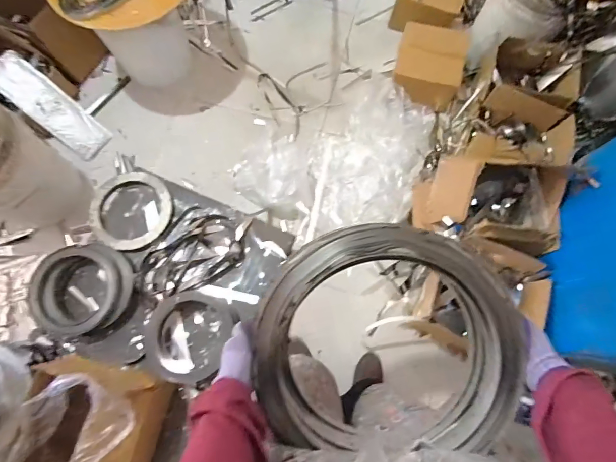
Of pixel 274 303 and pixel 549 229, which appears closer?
pixel 274 303

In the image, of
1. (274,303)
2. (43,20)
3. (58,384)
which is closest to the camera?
(274,303)

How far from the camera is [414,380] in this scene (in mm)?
1161

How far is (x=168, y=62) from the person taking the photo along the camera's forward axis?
148.4cm

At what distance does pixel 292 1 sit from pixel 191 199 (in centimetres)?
109.4

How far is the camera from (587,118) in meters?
1.450

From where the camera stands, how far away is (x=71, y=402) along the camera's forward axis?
2.877ft

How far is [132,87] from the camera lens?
4.889 ft

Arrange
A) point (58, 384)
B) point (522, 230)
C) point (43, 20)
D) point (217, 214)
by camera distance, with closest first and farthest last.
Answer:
1. point (58, 384)
2. point (522, 230)
3. point (217, 214)
4. point (43, 20)

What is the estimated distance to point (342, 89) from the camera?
151.0 cm

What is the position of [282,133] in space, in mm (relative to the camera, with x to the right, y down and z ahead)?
(-105, -395, 1449)

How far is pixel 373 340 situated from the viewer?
4.051 feet

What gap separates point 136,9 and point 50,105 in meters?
0.514

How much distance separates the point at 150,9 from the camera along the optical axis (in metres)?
1.201

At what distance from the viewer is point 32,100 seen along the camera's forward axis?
1.331 metres

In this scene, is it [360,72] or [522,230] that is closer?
[522,230]

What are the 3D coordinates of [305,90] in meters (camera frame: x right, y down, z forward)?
(-0.009, -0.587, 1.489)

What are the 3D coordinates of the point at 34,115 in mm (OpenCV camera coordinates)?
(-1030, -434, 1348)

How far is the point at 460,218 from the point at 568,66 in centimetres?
73.3

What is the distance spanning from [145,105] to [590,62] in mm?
1728

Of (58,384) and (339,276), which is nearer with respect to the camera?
(58,384)

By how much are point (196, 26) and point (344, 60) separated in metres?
0.665

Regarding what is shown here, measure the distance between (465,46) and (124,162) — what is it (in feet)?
4.573
